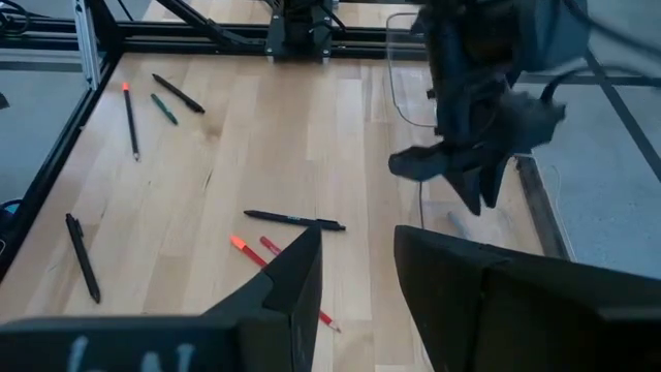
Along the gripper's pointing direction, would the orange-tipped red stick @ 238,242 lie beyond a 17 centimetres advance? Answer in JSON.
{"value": true}
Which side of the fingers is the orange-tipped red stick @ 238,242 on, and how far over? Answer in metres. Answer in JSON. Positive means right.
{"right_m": -0.135}
